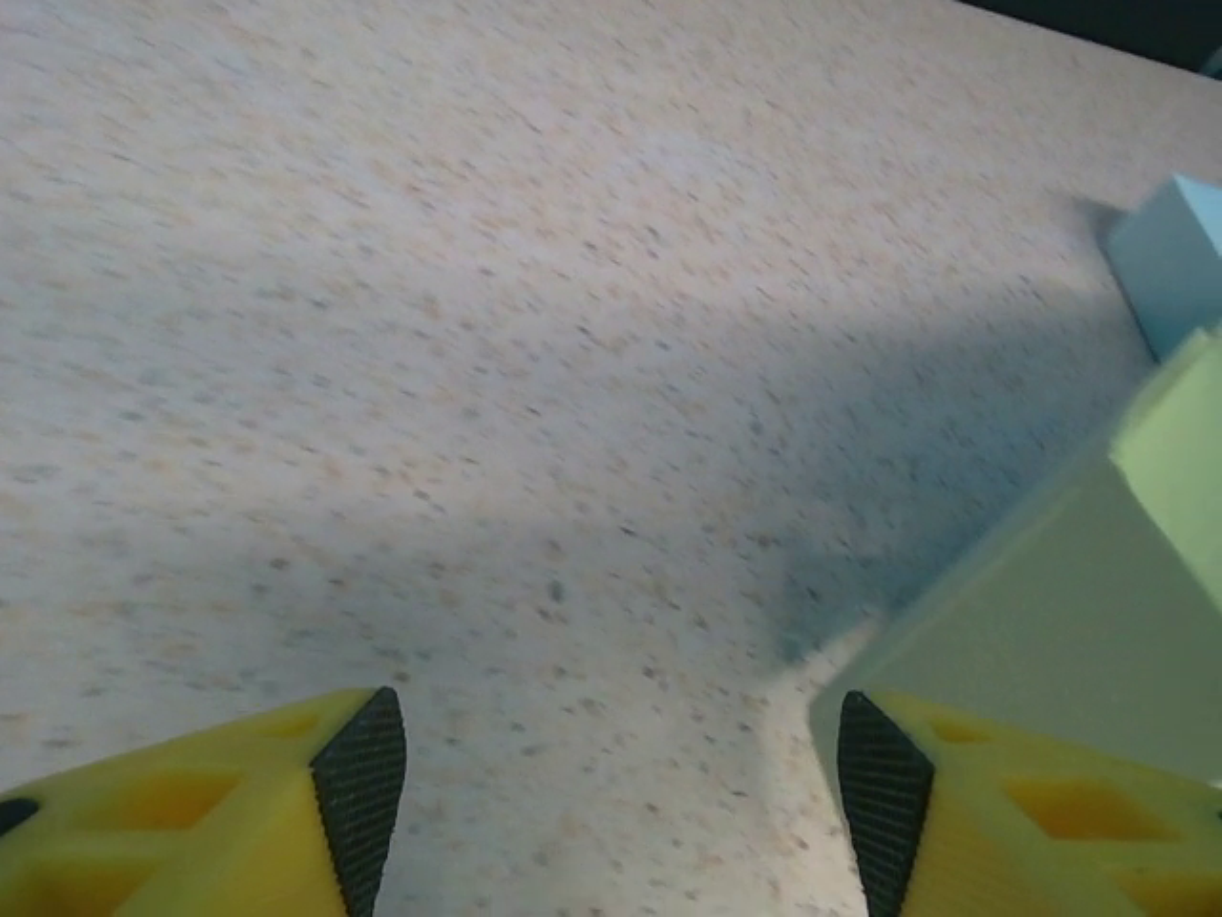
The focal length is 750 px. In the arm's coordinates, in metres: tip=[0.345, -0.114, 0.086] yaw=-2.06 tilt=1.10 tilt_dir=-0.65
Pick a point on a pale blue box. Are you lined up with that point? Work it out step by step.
Pale blue box: pixel (1165, 249)
Spot straight below the gripper: (513, 821)
Offset right in the image: about 0.254 m
Offset up in the image: about 0.227 m
Image right, in the arm's axes = (cos(yaw), sin(yaw)) = (cos(-2.06), sin(-2.06)) = (-0.470, -0.883)
Image up, in the arm's axes = (-sin(yaw), cos(yaw)) = (0.883, -0.470)
Move = offset right * image right + offset up * image up = 0.254 * (-0.470, -0.883) + 0.227 * (0.883, -0.470) = (0.081, -0.331) m
Target = tip + move = (0.345, -0.114) + (0.081, -0.331) = (0.426, -0.445) m
Length of the move = sqrt(0.081^2 + (-0.331)^2) = 0.341 m
Lined up (within 0.02 m)? 0.341 >= 0.02, so no
